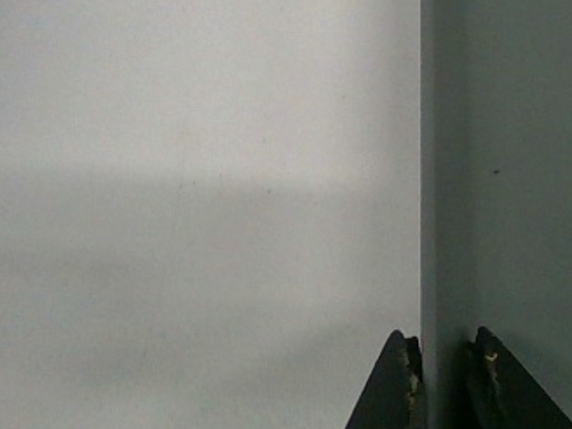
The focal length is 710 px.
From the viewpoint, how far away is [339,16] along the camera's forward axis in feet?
0.495

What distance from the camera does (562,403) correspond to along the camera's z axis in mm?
101

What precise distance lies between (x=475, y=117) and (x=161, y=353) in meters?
0.068

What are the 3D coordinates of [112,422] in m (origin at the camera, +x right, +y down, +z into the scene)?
(-0.028, 0.034, 0.121)

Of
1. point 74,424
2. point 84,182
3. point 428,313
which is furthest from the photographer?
point 84,182

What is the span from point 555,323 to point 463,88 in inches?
1.77

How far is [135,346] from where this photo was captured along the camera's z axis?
0.415ft

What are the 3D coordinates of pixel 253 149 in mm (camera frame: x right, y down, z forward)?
(-6, -13, 140)

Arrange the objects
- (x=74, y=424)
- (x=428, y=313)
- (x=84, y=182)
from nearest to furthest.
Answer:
(x=428, y=313) < (x=74, y=424) < (x=84, y=182)

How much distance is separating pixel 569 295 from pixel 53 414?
87mm

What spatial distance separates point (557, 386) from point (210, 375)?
0.056 metres

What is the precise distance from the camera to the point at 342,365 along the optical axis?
0.117m

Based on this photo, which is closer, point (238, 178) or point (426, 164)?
point (426, 164)

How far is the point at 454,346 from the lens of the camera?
0.094 metres

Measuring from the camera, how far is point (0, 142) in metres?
0.153

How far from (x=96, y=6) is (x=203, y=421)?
0.098 metres

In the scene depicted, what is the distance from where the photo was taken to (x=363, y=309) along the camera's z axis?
0.397 feet

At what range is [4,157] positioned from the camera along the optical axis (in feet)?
0.494

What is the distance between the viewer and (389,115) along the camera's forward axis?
5.50 inches

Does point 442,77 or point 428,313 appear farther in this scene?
point 442,77

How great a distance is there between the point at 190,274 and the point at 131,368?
0.061ft

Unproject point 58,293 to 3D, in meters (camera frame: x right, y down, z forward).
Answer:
(-0.041, 0.014, 0.134)
